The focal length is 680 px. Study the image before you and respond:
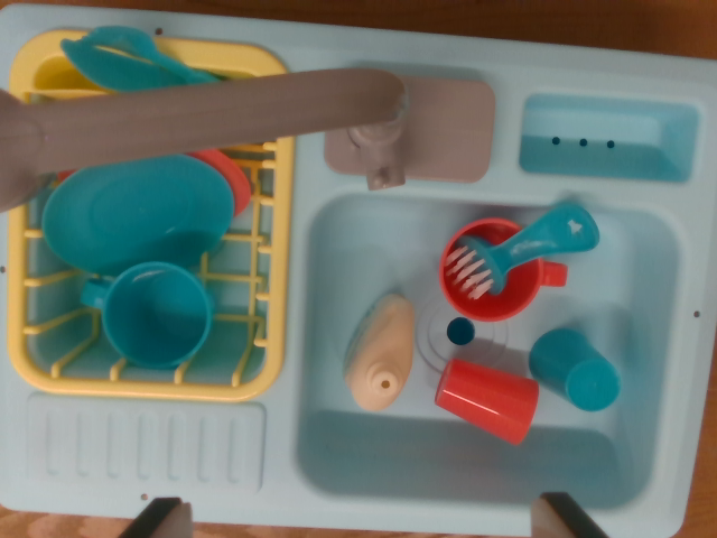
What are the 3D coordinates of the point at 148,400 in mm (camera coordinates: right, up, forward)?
(-115, -66, 367)

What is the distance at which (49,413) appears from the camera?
0.366m

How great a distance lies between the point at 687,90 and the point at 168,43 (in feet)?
0.870

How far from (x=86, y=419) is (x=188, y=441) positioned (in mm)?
55

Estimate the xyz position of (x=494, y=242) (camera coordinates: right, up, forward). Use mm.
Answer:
(78, 20, 406)

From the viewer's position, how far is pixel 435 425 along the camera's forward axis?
44.0 cm

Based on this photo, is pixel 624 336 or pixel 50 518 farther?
pixel 50 518

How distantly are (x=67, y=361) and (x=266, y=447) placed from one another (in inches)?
4.66

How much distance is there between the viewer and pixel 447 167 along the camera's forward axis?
0.340 m

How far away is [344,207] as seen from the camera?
413mm

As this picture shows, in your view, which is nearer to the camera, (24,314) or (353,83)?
(353,83)

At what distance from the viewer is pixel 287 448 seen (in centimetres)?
37.5

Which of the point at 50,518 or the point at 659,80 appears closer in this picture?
the point at 659,80

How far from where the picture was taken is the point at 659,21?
1.403 feet

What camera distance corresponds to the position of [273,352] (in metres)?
0.361

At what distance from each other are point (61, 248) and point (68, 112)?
0.700 feet

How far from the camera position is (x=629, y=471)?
0.409 meters

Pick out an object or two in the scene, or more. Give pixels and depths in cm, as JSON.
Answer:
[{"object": "yellow drying rack", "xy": [263, 225], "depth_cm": 41.3}, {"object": "drain", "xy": [459, 331], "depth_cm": 43.5}, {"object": "beige bottle", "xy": [381, 350], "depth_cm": 35.1}, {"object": "red cup", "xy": [489, 399], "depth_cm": 40.3}, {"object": "teal brush", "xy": [525, 244], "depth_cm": 37.6}, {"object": "grey spout", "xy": [202, 112], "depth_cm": 18.3}]
